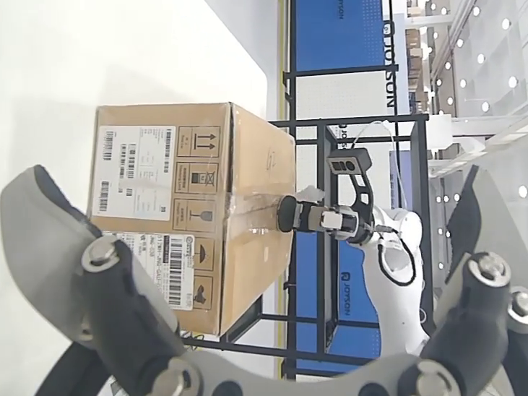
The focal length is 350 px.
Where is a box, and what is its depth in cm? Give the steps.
Pixel: (189, 184)
Edge pixels: (184, 330), (197, 104)
Size in pixels = √((197 − 184)² + (330 − 104)²) = 226 px
Physical size ≈ 22.7 cm
Depth = focal length × physical size / size in pixels = 350 × 22.7 / 226 = 35.2 cm
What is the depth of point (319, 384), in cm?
6.1
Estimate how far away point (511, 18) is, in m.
4.764
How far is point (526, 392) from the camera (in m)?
0.070
